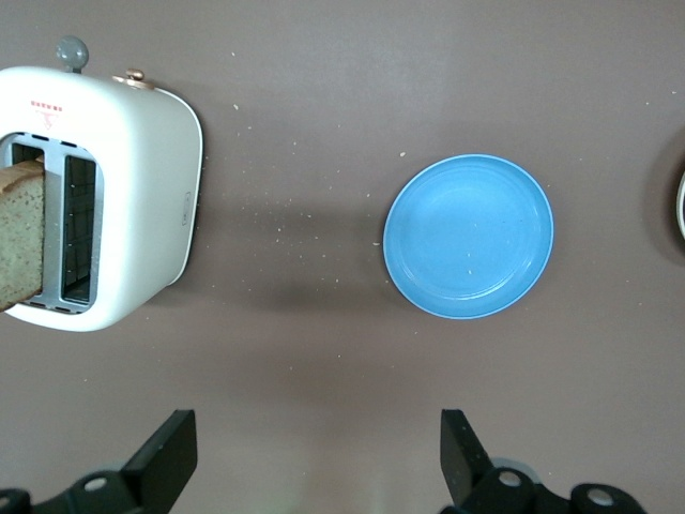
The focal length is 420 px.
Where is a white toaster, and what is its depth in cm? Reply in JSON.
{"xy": [118, 139], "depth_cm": 32.4}
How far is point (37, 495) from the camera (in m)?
0.635
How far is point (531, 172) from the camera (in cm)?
48.5
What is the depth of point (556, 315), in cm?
53.6
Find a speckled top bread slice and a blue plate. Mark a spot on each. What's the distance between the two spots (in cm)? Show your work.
Speckled top bread slice: at (23, 181), depth ≈ 31.4 cm
Blue plate: at (469, 235), depth ≈ 50.1 cm
Difference in the image plane ≈ 39.7 cm
Depth difference = 50.1 − 31.4 = 18.7 cm
Straight-line distance = √(difference in the image plane² + depth difference²) = √(39.7² + 18.7²) = 43.9 cm
